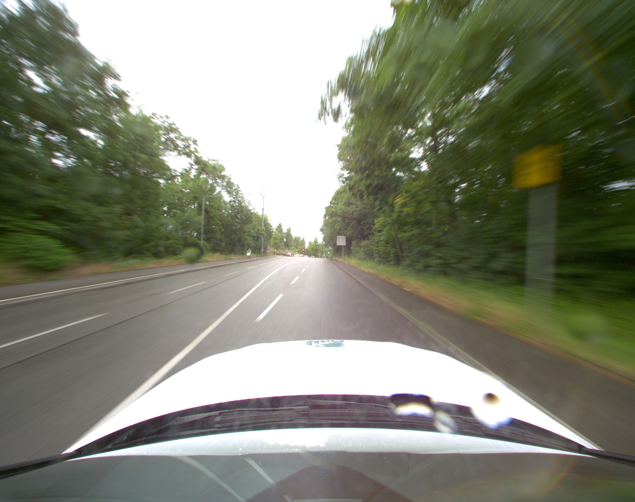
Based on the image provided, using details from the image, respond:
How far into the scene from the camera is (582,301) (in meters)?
4.94

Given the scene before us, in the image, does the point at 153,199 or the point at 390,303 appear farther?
the point at 153,199

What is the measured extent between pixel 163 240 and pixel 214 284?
15744mm

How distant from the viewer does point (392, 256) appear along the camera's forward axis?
1924cm

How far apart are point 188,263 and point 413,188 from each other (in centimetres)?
2209

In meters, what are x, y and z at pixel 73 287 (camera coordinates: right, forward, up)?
(-9.65, 9.24, -1.46)

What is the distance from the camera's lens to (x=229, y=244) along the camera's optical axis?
41302mm

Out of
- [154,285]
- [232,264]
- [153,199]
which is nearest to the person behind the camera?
[154,285]

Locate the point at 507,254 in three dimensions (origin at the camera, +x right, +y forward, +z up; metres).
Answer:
(4.80, 6.16, -0.12)

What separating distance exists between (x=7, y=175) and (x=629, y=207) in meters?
20.7

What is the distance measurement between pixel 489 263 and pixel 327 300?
481 cm

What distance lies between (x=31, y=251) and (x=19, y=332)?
926 cm

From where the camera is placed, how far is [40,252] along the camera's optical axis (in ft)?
33.6

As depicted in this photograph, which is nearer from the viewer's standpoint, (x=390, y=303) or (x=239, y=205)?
(x=390, y=303)

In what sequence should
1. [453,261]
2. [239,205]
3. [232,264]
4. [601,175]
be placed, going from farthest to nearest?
[239,205] > [232,264] > [453,261] > [601,175]

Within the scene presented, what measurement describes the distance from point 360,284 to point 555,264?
641cm

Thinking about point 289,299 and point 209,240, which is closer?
point 289,299

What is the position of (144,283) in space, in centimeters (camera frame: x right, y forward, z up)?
(-857, 1149, -160)

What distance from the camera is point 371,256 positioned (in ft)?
78.2

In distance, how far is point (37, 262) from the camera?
401 inches

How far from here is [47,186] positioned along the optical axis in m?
13.0

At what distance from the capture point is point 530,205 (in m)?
5.62

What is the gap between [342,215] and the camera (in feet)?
92.6
